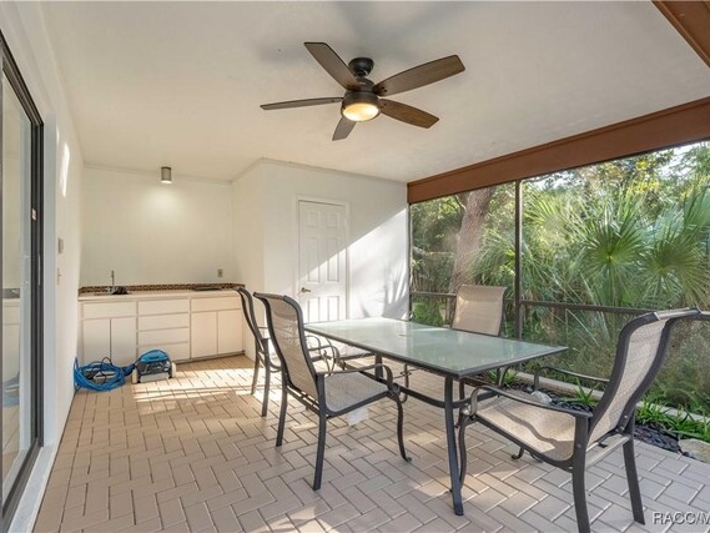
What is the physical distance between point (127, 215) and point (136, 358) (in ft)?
5.90

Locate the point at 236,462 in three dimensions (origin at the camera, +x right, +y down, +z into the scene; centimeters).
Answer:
(-73, 121, 224)

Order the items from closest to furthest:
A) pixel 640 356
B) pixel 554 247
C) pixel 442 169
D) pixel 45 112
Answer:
pixel 640 356, pixel 45 112, pixel 554 247, pixel 442 169

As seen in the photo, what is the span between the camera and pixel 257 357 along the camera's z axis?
3.29m

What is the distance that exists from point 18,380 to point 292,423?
5.59ft

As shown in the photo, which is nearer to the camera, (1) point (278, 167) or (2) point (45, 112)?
(2) point (45, 112)

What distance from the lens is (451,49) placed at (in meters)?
2.08

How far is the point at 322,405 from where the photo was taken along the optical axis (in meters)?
2.00

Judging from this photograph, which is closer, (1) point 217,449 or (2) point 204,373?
(1) point 217,449

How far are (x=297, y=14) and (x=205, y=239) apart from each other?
3866mm

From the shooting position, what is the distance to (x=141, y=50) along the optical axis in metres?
2.04

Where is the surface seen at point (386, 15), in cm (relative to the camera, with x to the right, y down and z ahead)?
(15, -121, 178)

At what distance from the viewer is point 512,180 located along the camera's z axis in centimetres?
400

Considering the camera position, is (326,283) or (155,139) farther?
(326,283)

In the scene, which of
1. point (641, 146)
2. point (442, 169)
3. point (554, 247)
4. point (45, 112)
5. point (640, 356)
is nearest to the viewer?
point (640, 356)

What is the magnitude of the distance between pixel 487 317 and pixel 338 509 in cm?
185

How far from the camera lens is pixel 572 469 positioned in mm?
1518

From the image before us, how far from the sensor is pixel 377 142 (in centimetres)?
365

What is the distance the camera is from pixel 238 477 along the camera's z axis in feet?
6.85

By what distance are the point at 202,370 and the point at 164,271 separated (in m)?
1.53

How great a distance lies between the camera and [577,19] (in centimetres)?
184

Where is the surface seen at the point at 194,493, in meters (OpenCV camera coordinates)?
(-0.86, 1.21, 1.94)

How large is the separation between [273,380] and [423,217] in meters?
3.11
